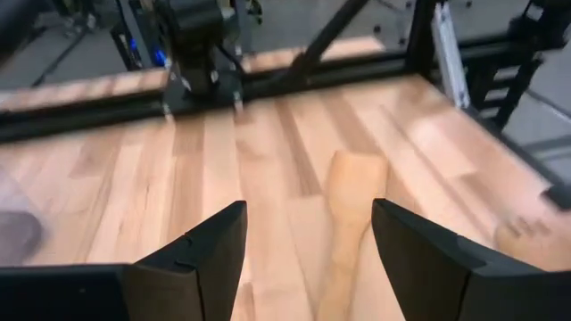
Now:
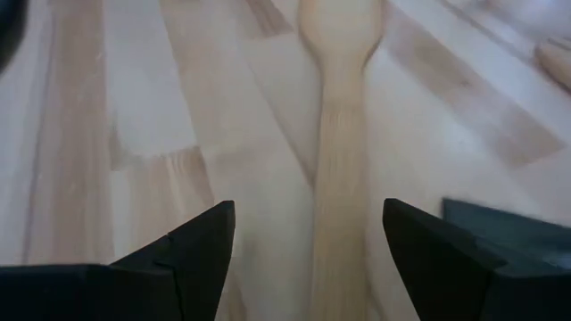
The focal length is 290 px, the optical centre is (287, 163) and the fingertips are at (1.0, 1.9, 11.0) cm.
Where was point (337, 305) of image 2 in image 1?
out of view
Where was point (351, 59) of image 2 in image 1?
[354, 230]
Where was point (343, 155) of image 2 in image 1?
[336, 305]
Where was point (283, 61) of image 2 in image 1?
[311, 220]
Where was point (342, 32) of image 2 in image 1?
[353, 204]
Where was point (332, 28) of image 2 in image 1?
[347, 199]
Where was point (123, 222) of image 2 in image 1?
out of view
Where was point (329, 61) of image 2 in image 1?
[340, 228]
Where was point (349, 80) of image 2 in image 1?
[350, 247]
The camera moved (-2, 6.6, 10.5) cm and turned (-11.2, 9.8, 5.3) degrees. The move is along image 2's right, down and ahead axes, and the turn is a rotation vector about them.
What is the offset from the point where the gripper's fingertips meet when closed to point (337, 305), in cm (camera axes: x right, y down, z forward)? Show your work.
Same point in image 1: out of view, so can't triangulate
Depth by eye ≈ 10.2 cm
Right of the camera = (x - centre x) · depth / focal length = (337 - 287) · 10.2 / 290 = 1.8 cm
Down from the camera = (y - centre y) · depth / focal length = (305 - 163) · 10.2 / 290 = 5.0 cm
Offset = (right, down, depth) - fingertips = (1.8, 5.0, 10.2) - (1.0, 1.9, 11.0) = (0.8, 3.1, -0.8) cm
Between the fingers? no
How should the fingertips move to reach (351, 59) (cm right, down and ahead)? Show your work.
Same point in image 1: (354, 230)
Lens distortion: small
Corrected for the turn = (354, 230) rotated by (11.2, -9.8, -5.3) degrees = (305, 167)
Disparity in y = 167 - 59 = 108 px
Pixels from centre = 167 - 163 = 4 px
Depth = (focal length · move down - pixels from centre · move ahead) / disparity = (290 · 6.6 - 4 · 10.5) / 108 = (1914 - 42) / 108 = 1872 / 108 = 17.3 cm
Right of the camera = (x - centre x) · depth / focal length = (351 - 287) · 17.3 / 290 = 3.8 cm
Down from the camera = (y - centre y) · depth / focal length = (59 - 163) · 17.3 / 290 = -6.2 cm
Offset = (right, down, depth) - fingertips = (3.8, -6.2, 17.3) - (1.0, 1.9, 11.0) = (2.8, -8.1, 6.3) cm
Between the fingers? no
